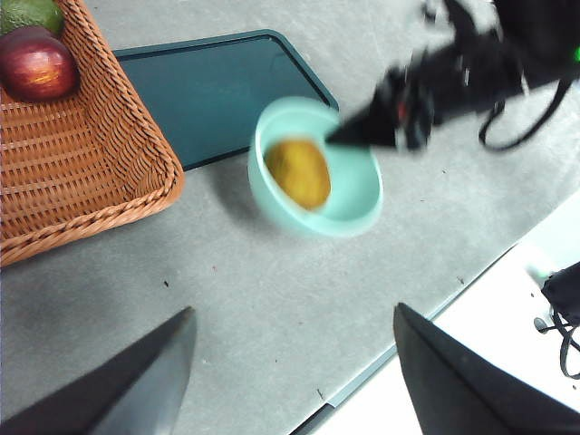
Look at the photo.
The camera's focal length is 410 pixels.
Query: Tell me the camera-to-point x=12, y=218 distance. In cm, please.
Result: 31.9
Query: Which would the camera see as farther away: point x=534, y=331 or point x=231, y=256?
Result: point x=534, y=331
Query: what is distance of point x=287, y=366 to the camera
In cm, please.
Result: 35.0
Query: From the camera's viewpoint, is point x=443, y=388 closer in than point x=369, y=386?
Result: Yes
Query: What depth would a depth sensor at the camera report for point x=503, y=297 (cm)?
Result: 47.8
